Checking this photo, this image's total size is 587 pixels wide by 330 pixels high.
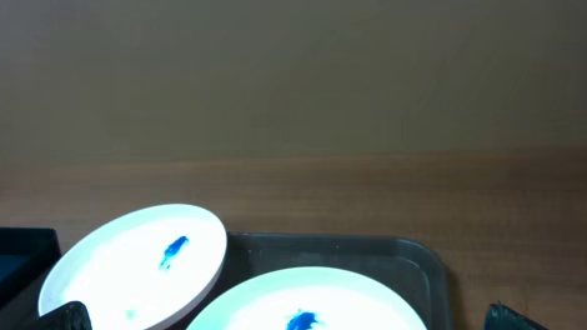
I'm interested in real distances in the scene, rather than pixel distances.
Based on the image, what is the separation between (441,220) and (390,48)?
0.240 metres

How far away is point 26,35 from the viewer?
0.655 metres

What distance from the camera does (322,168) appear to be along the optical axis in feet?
1.936

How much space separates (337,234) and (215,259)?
0.135 m

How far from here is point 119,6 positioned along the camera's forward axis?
23.53 inches

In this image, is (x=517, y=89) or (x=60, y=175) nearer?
(x=517, y=89)

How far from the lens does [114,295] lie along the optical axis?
38.1cm

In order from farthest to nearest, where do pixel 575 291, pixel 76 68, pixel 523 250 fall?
pixel 76 68
pixel 523 250
pixel 575 291

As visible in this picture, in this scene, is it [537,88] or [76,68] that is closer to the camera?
[537,88]

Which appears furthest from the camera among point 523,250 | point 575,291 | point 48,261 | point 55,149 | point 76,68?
point 55,149

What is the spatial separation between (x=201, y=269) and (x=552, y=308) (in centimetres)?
29.8

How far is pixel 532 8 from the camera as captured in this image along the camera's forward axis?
483 mm

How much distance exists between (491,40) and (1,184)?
828 mm

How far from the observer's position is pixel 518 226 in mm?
405

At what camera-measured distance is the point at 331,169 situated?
0.582m

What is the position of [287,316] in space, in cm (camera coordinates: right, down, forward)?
(-0.5, 12.5, 33.1)

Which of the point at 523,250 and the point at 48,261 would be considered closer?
the point at 523,250

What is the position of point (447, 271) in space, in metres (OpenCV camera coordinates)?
(0.138, 0.096, 0.362)

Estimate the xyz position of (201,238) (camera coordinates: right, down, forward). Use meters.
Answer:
(-0.097, 0.078, 0.427)

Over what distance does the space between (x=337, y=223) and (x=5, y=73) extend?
0.646 meters

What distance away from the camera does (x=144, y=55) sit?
24.58 inches

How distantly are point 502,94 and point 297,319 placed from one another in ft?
1.325

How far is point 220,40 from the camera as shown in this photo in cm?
58.7
